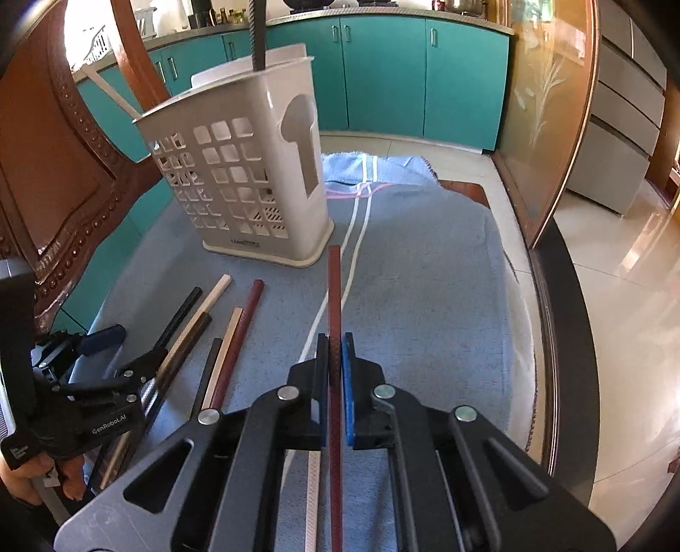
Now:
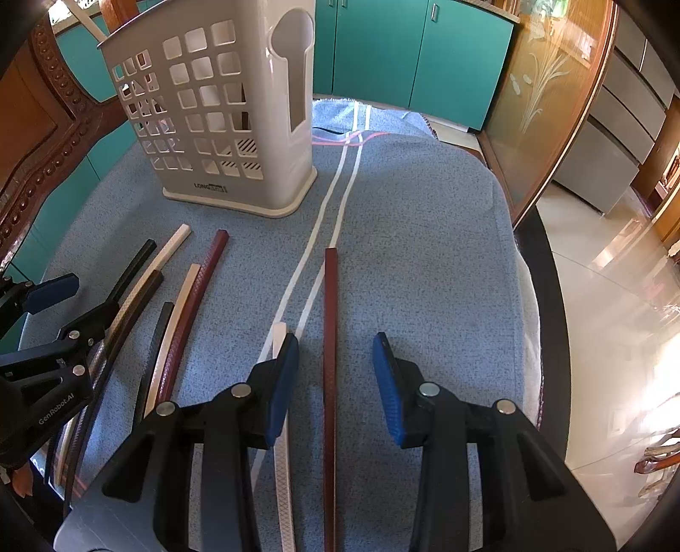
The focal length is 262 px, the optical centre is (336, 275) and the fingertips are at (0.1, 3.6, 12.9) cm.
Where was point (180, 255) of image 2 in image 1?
[224, 300]
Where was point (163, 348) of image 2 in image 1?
[214, 374]
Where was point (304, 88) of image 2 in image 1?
[314, 158]
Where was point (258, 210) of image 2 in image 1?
[286, 261]
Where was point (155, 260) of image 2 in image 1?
[203, 304]
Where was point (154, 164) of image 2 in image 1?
[193, 222]
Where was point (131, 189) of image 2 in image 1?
[173, 240]
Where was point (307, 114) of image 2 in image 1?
[319, 179]
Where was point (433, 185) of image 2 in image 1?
[430, 229]
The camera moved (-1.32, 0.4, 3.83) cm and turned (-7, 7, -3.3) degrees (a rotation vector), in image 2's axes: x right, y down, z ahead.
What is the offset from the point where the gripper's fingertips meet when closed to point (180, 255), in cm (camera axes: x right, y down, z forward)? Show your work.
Same point in image 1: (224, 300)
Lens distortion: too large to triangulate
Estimated depth ≈ 15.6 cm
Right of the camera ≈ -10.7 cm
Down from the camera ≈ -1.3 cm
From the fingertips = (right, down, depth) − fingertips = (-10.7, -1.3, 15.6) − (0.1, 3.6, 12.9) = (-10.8, -4.9, 2.7) cm
Between the fingers? no
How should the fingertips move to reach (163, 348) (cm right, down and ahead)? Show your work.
Same point in image 1: (214, 374)
Lens distortion: too large to triangulate
Estimated depth ≈ 11.6 cm
Right of the camera ≈ -9.4 cm
Down from the camera ≈ 4.0 cm
From the fingertips = (right, down, depth) − fingertips = (-9.4, 4.0, 11.6) − (0.1, 3.6, 12.9) = (-9.5, 0.4, -1.3) cm
Between the fingers? no
